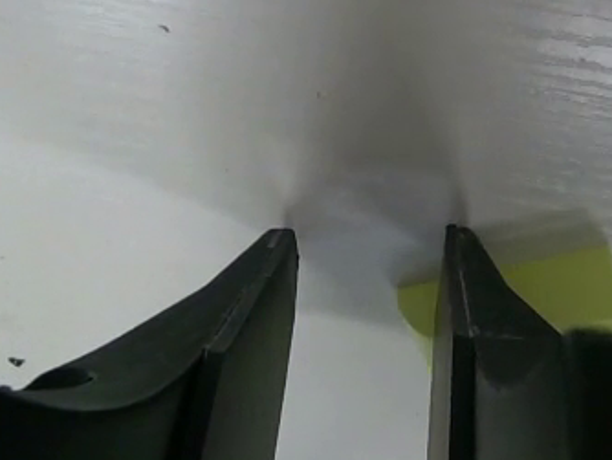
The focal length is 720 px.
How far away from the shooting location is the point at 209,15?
0.122 metres

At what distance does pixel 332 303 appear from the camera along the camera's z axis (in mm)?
169

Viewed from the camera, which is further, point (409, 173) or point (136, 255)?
point (136, 255)

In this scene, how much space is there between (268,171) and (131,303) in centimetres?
5.7

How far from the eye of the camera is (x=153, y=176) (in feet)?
0.490

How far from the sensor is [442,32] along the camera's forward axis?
117 millimetres

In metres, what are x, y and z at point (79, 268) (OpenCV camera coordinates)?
(-0.052, 0.009, 0.172)

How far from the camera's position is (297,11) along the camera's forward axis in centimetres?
11.9

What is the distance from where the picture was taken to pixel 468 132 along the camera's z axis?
131 millimetres

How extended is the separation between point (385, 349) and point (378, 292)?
0.021 m

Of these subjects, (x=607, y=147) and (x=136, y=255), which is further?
(x=136, y=255)

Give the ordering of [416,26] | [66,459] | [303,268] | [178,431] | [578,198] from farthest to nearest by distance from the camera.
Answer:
1. [303,268]
2. [578,198]
3. [416,26]
4. [178,431]
5. [66,459]

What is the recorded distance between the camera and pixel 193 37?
0.125m

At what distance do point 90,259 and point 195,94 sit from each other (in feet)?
0.182

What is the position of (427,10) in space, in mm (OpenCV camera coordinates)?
(20, -36, 115)

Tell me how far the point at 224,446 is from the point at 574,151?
8.4 cm

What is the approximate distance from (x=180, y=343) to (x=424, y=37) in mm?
65

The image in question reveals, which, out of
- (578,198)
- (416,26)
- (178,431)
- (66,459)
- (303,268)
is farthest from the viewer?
(303,268)

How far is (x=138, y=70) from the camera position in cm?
13.2

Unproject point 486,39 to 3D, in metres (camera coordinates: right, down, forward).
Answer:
(0.030, -0.032, 0.117)

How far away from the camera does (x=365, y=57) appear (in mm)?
123

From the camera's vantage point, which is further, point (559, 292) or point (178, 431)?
point (559, 292)
